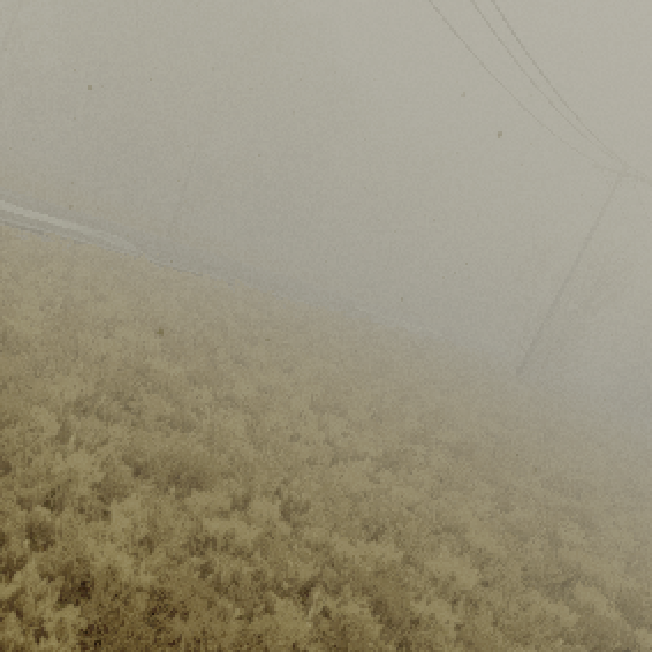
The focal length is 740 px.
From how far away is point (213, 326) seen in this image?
17.4m

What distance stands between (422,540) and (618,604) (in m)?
3.60

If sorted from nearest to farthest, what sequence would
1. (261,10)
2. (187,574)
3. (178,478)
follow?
(187,574) < (178,478) < (261,10)

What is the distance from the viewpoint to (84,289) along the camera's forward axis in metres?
15.7

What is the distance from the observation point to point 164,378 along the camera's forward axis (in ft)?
38.8

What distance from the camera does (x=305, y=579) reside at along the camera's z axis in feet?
25.5

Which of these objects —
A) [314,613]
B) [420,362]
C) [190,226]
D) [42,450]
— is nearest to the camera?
[314,613]

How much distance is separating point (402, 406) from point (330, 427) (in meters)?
5.19

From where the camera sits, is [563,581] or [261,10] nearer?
[563,581]

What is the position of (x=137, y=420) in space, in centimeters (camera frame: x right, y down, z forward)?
(-270, 136, 1009)

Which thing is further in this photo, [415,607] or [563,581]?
[563,581]

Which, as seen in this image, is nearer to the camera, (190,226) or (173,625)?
(173,625)

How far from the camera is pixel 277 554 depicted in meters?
7.54

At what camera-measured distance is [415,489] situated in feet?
40.6

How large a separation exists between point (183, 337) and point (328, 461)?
588cm

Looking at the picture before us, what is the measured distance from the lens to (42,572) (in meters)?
5.89

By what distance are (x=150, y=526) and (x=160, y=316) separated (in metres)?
8.81

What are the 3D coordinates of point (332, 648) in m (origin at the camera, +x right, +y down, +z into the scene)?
(0.04, 3.06, 6.79)
